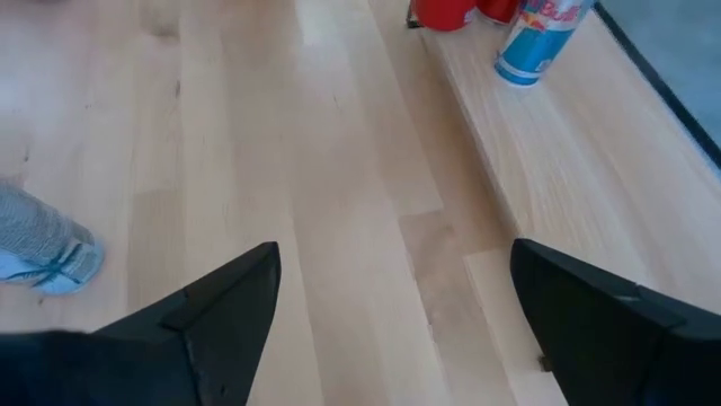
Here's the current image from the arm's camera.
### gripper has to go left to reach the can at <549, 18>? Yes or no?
no

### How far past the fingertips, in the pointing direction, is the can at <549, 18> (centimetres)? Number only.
23.4

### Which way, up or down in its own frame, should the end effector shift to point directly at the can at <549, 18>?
up

